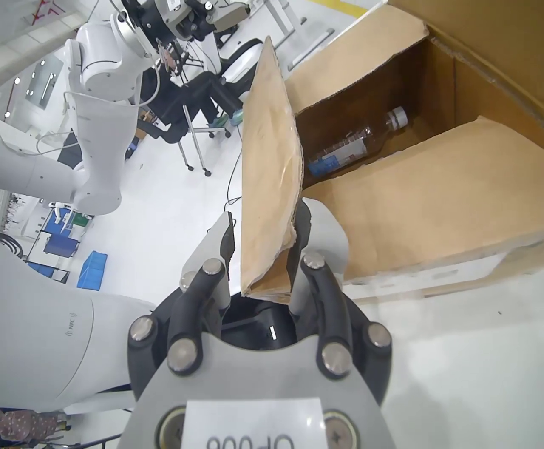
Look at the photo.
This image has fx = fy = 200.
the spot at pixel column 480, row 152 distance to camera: 10.8 cm.
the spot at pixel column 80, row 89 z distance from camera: 30.4 cm.
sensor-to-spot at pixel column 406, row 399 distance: 19.5 cm.
